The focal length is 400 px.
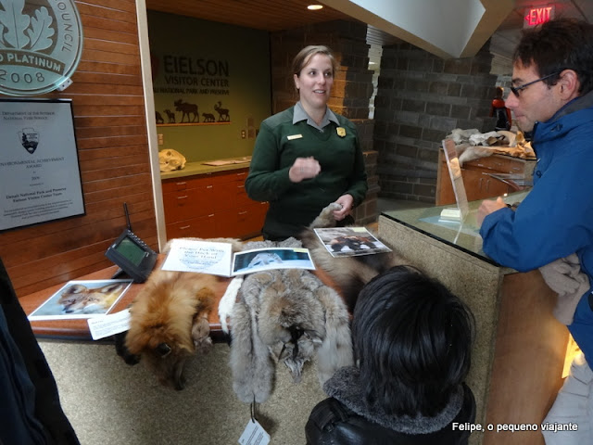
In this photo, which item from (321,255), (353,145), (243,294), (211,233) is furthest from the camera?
(211,233)

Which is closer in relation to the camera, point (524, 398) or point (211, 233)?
point (524, 398)

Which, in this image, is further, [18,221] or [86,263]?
[86,263]

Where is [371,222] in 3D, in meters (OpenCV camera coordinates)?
(1.02, 0.01, 5.47)

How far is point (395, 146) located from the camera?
699 centimetres

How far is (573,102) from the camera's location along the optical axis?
42.1 inches

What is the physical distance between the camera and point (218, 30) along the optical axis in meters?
4.82

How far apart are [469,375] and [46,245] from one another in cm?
146

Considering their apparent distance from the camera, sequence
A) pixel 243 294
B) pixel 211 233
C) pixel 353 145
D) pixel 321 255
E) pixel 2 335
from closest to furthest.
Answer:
pixel 2 335 → pixel 243 294 → pixel 321 255 → pixel 353 145 → pixel 211 233

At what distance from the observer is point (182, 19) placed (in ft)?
14.6

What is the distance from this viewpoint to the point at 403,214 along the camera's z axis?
1591 millimetres

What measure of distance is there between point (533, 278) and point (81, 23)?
1668 mm

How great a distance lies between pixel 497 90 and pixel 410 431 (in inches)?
259

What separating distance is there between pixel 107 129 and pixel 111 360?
2.70 feet

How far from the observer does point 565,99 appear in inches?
43.0

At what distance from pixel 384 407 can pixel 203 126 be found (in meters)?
4.51

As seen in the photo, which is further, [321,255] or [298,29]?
[298,29]

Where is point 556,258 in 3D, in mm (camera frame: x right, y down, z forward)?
(667, 92, 1028)

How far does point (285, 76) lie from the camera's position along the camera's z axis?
17.4 ft

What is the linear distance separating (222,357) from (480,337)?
79cm

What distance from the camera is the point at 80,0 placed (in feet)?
4.40

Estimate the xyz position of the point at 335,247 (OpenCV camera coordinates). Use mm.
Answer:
(143, 89, 1459)

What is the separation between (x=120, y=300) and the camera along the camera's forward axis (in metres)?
1.27
